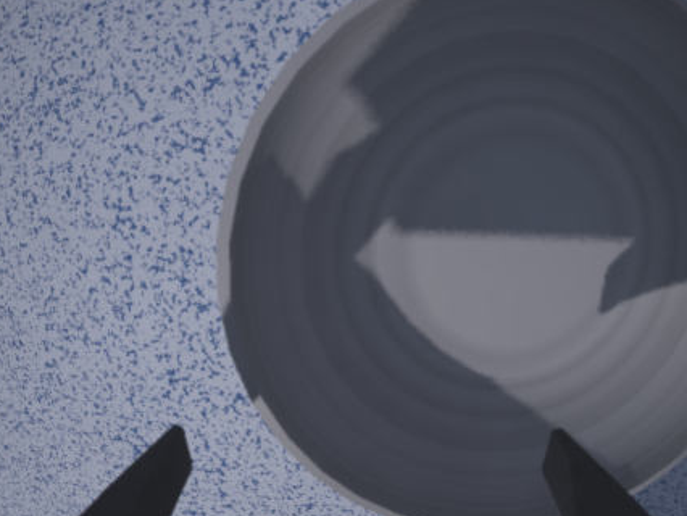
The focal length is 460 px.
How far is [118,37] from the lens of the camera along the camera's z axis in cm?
12.6

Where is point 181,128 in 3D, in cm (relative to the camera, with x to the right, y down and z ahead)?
(-5.0, -3.9, 13.3)

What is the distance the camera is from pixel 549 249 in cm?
13.0

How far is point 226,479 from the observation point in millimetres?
166

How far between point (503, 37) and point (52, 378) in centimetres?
20.1

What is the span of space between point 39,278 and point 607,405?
0.206 m

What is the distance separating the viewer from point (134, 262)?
145 mm

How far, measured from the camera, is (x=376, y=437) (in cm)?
12.9

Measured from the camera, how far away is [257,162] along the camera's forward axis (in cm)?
9.6

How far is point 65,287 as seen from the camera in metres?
0.150

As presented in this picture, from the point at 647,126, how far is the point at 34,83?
0.658 feet

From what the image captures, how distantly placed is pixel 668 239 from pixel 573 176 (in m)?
0.039

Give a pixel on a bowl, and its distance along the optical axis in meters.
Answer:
[502,236], 0.130 meters

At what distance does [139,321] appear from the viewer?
0.151 meters

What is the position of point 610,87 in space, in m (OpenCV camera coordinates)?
(0.074, -0.048, 0.108)
